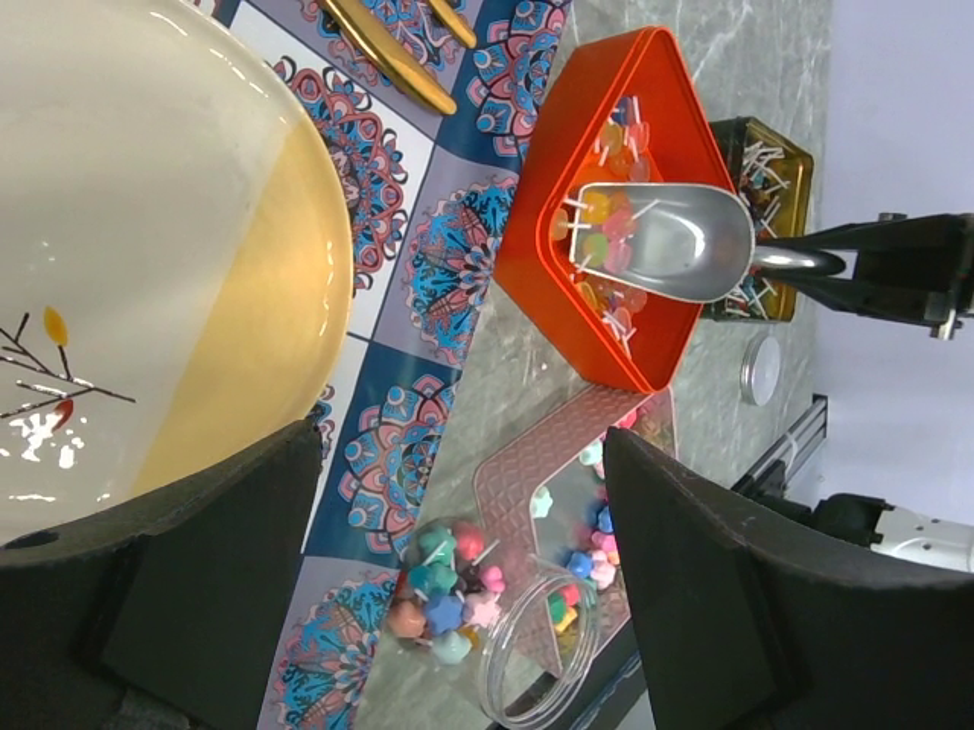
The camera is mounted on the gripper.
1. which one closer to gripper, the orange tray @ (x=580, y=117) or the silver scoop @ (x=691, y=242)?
orange tray
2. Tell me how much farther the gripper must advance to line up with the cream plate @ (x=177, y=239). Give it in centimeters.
10.7
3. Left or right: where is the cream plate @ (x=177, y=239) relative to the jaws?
left
